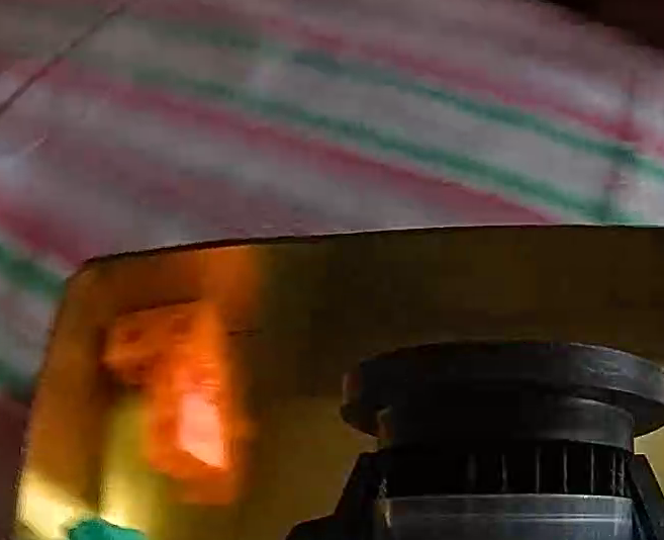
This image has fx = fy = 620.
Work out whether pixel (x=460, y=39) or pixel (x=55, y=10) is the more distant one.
pixel (x=55, y=10)
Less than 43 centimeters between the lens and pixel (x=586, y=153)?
yes
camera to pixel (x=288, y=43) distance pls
approx. 35.1 centimeters
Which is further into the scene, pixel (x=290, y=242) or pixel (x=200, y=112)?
pixel (x=200, y=112)
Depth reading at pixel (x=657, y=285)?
approx. 21.3 centimeters
